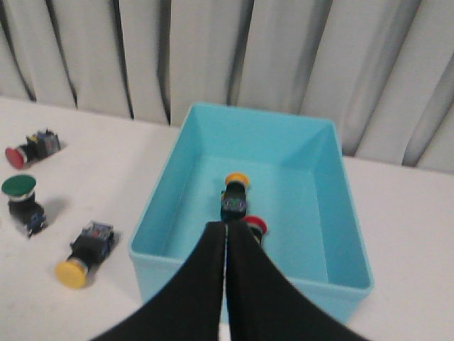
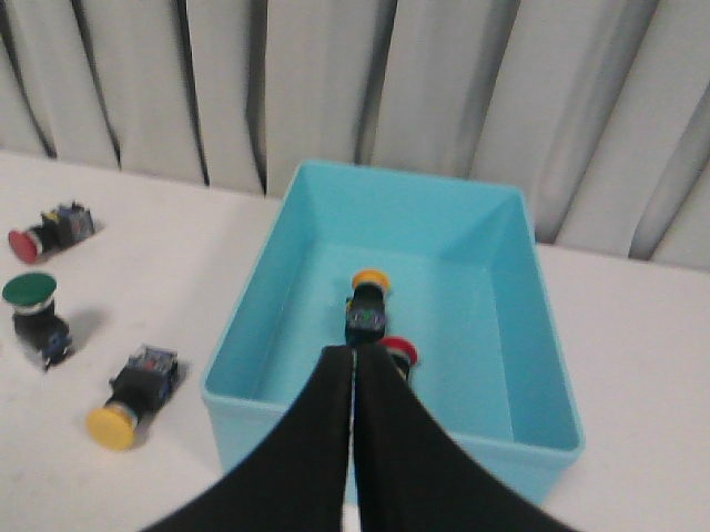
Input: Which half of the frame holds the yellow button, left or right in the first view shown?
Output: Left
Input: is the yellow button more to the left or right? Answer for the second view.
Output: Left
